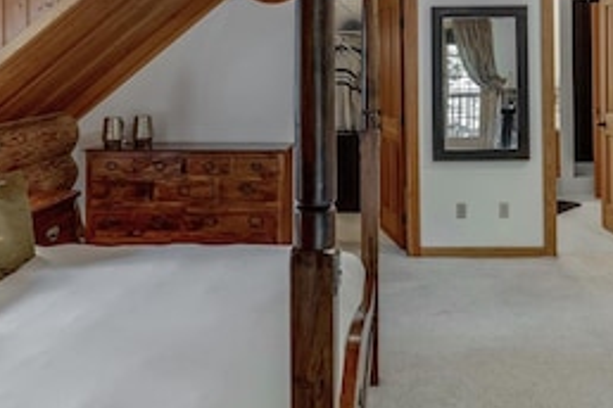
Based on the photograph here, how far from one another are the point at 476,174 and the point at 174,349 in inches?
133

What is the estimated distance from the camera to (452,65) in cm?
481

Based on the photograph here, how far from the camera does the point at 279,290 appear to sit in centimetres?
250

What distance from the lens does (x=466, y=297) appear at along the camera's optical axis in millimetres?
4181

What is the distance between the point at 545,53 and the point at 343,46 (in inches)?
97.0

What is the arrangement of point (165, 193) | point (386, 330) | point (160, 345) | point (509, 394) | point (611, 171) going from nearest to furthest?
point (160, 345), point (509, 394), point (386, 330), point (165, 193), point (611, 171)

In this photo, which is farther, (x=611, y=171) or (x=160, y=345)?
(x=611, y=171)

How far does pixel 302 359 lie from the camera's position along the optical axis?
1.26 m

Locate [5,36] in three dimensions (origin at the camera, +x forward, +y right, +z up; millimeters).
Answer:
(3587, -1571, 904)

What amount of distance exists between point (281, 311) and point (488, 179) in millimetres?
3039

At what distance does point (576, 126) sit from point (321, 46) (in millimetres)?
6930

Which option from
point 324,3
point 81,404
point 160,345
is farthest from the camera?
point 160,345

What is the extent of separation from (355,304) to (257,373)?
714mm

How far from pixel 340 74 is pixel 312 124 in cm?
555

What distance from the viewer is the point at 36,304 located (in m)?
2.45

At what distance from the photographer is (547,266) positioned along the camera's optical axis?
4.71 meters

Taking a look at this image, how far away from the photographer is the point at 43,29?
344cm

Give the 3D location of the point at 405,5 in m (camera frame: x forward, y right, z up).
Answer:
(4.77, 0.74, 1.48)

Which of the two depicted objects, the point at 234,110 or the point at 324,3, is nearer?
the point at 324,3

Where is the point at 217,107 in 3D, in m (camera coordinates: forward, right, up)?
(5.00, -0.64, 0.74)

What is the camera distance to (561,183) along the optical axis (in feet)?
23.6

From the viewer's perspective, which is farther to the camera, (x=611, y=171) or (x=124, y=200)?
(x=611, y=171)

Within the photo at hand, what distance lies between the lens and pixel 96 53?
412 cm
